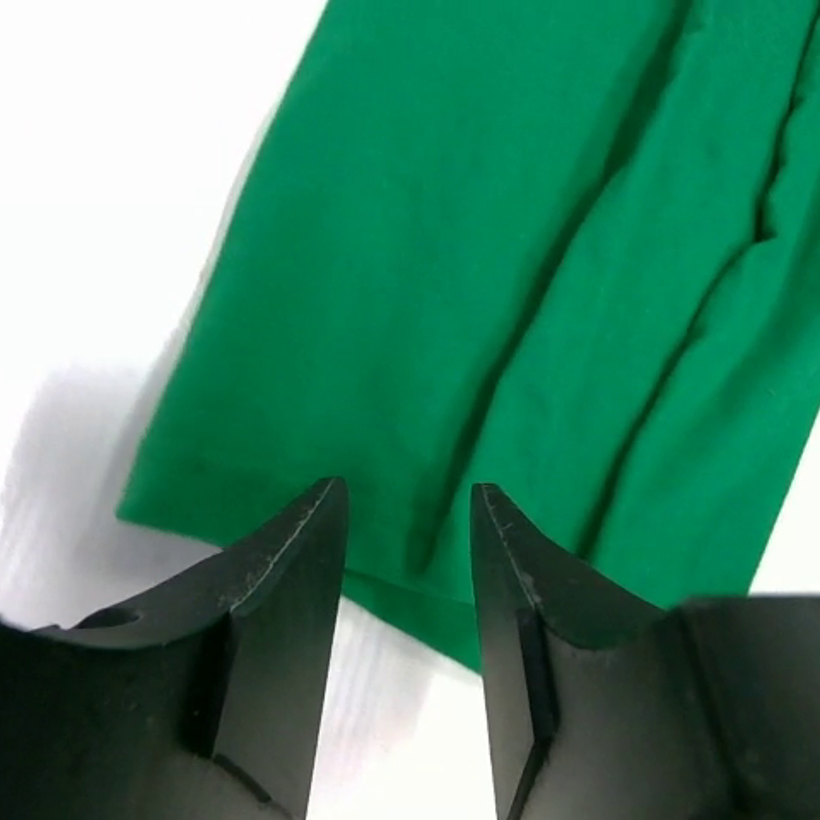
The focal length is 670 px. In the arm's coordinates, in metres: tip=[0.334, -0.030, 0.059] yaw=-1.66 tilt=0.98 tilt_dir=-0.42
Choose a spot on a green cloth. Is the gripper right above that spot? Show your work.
Green cloth: pixel (552, 246)
Going straight down, the gripper lands at: (357, 486)
Error right in the picture ≈ 0.063 m
Error up in the picture ≈ 0.073 m
Picture right, in the arm's axes = (cos(yaw), sin(yaw)) = (cos(-1.66), sin(-1.66)) = (-0.089, -0.996)
Picture up, in the arm's axes = (-sin(yaw), cos(yaw)) = (0.996, -0.089)
Move = error right × picture right + error up × picture up = 0.063 × (-0.089, -0.996) + 0.073 × (0.996, -0.089) = (0.067, -0.069) m
Goal = tip + move = (0.334, -0.030) + (0.067, -0.069) = (0.401, -0.099) m
Distance to move = √(0.067² + (-0.069)²) = 0.096 m
Lined up (within 0.02 m)? 0.096 ≥ 0.02, so no
